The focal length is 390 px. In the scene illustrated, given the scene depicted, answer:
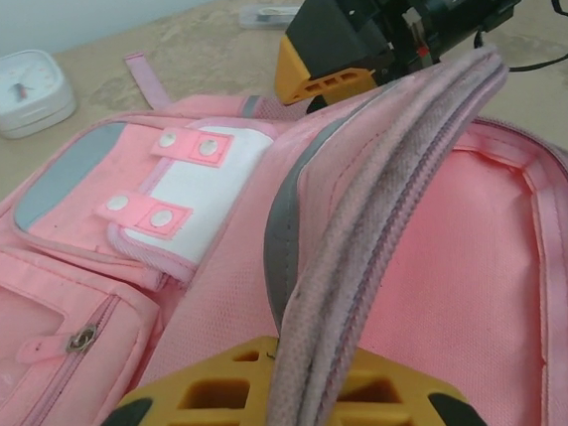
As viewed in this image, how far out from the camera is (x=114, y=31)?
59.4 cm

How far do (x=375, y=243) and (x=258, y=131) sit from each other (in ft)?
0.672

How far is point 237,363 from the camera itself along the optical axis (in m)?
0.076

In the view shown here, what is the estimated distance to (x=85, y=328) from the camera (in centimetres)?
18.9

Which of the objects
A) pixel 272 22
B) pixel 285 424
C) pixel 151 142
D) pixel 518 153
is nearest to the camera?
pixel 285 424

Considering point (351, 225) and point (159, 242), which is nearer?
point (351, 225)

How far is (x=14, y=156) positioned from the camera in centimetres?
39.4

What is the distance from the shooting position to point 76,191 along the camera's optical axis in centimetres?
25.8

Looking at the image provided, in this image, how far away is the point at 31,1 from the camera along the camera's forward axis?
20.19 inches

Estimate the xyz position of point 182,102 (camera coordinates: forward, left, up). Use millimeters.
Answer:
(348, 92, 100)

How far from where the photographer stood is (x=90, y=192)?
255mm

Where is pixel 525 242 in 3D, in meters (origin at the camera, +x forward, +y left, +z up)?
(0.158, -0.099, -0.012)

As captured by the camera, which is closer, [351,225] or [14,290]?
[351,225]

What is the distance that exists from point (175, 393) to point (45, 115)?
43.9 centimetres

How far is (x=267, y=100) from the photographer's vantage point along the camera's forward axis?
0.341 m

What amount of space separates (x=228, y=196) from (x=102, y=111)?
0.291 metres

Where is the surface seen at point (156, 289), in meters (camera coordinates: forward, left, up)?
(0.208, 0.069, -0.041)

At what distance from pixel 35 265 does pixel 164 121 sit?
0.130 meters

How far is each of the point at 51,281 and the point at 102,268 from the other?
0.029 metres

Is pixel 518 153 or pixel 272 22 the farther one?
pixel 272 22

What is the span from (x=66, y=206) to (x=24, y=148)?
8.27 inches

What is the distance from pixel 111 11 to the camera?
0.575 meters

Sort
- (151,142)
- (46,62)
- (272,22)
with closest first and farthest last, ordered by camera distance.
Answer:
(151,142) → (46,62) → (272,22)
